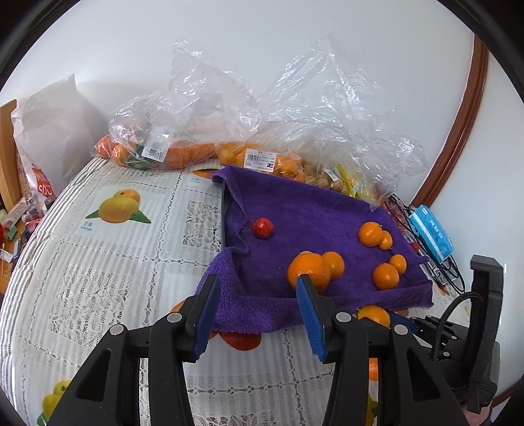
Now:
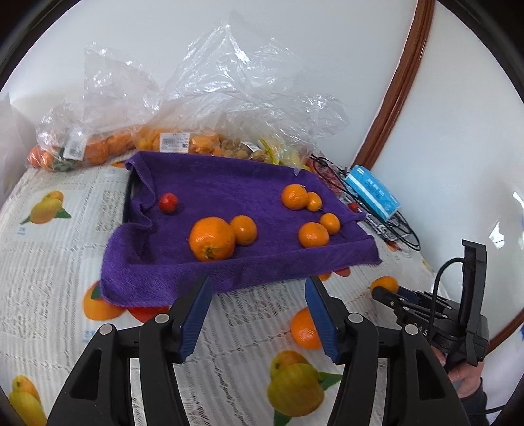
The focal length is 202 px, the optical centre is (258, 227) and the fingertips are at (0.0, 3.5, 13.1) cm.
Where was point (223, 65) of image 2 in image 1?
[329, 96]
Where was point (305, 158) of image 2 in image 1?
[384, 197]
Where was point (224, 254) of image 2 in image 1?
[321, 291]
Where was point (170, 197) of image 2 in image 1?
[266, 222]
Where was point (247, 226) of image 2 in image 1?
[337, 263]
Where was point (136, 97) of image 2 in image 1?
[231, 110]
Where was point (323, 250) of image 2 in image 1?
[394, 293]
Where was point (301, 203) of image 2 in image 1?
[376, 241]
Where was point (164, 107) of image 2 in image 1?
[261, 126]
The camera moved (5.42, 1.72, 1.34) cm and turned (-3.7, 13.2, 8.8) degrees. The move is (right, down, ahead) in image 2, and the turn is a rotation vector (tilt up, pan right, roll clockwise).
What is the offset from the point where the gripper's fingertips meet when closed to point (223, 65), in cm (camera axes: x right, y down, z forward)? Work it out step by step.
In image 1: (329, 96)
Lens distortion: too large to triangulate
Depth ≈ 17.6 cm
Right of the camera ≈ -4.1 cm
Down from the camera ≈ -19.0 cm
Offset = (right, down, depth) − fingertips = (-4.1, -19.0, 17.6) − (0.0, 3.5, 13.1) = (-4.1, -22.5, 4.5) cm
Is that point where the fingertips would close? no
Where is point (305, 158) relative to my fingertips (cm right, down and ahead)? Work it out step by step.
In image 1: (384, 197)
Lens distortion: too large to triangulate
Depth ≈ 32.1 cm
Right of the camera ≈ 7.9 cm
Down from the camera ≈ -11.8 cm
Offset = (right, down, depth) − fingertips = (7.9, -11.8, 32.1) − (0.0, 3.5, 13.1) = (7.9, -15.3, 19.0) cm
Is that point where the fingertips would close? no
